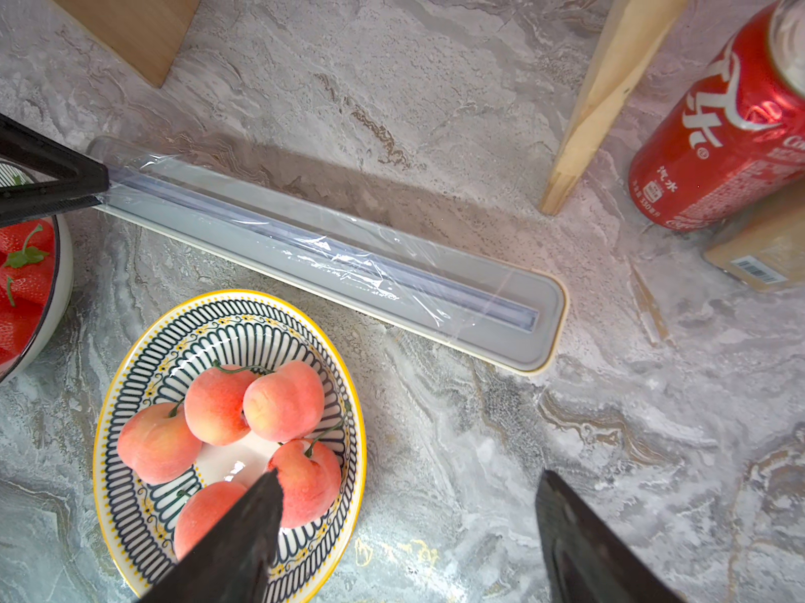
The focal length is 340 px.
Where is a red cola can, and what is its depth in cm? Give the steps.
Position in the image: (760, 116)
Edge pixels: (730, 37), (798, 179)
Apparent span = √((798 - 730)² + (179 - 37)²) = 157 px
Real span ≈ 6.5 cm
Depth = focal length · real span / apparent span = 340 · 6.5 / 157 = 14.1 cm
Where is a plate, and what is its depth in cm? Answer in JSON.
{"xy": [354, 421], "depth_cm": 22.0}
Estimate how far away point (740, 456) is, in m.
0.205
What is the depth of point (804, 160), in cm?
13.9
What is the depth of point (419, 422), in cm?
24.4
